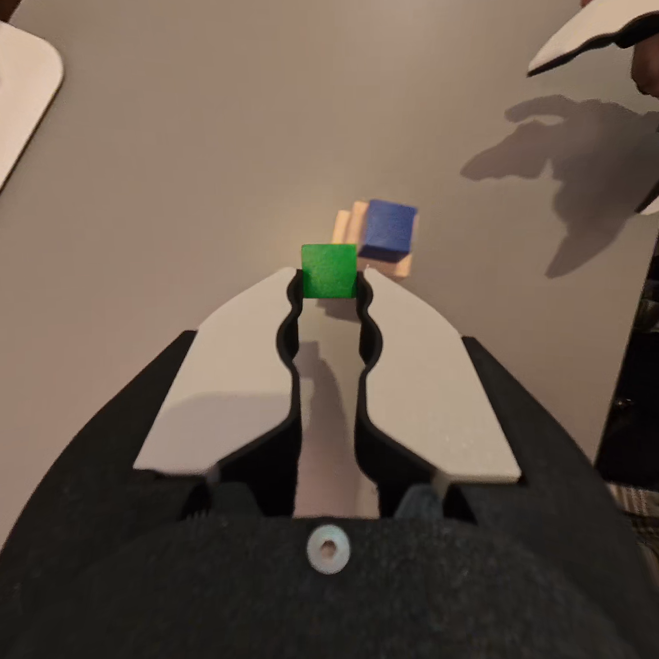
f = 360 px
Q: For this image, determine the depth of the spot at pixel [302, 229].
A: 11.5 in
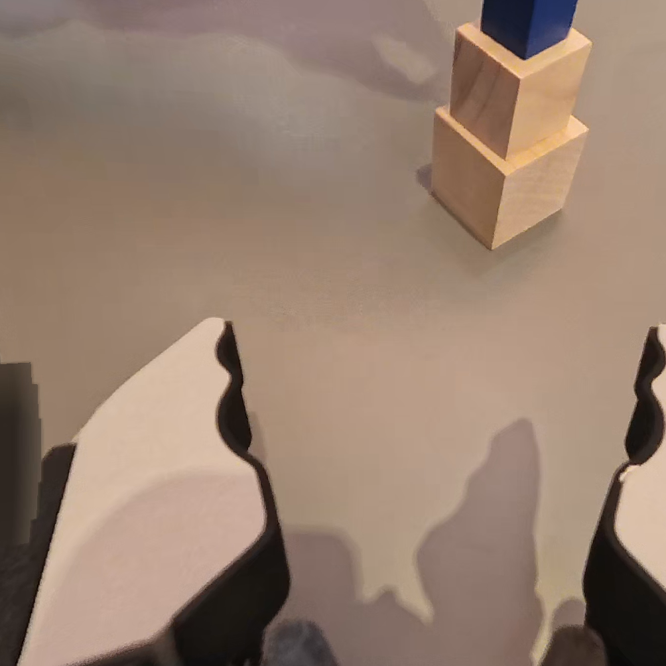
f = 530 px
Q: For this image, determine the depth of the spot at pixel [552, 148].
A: 8.8 in
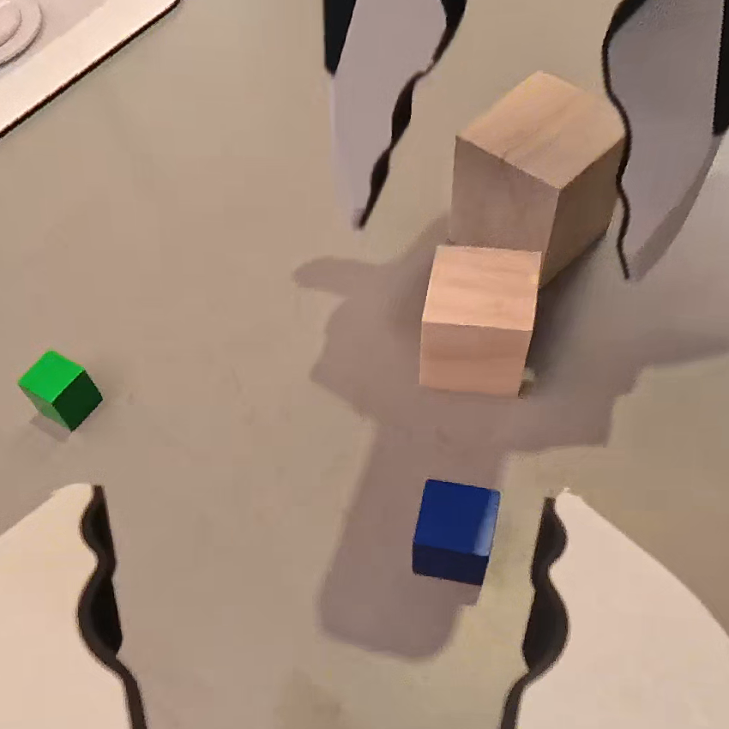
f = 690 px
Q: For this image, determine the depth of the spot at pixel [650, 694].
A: 3.0 in
